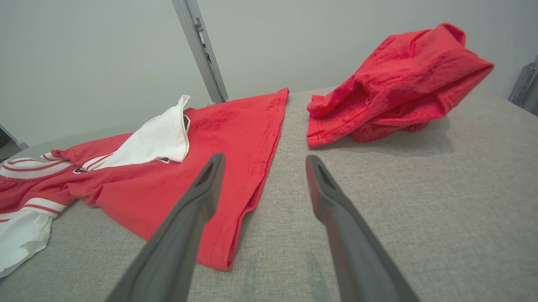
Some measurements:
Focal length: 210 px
Operator: Does the small red garment seen at (x=419, y=74) fit in 20 centimeters of space side to side? Yes or no?
Robot: Yes
Operator: Measure the small red garment seen at (x=419, y=74) for me, longest side. Answer in cm.
Robot: 16.7
Operator: For this image, determine the depth of the small red garment seen at (x=419, y=74). Answer in cm.
Robot: 17.4
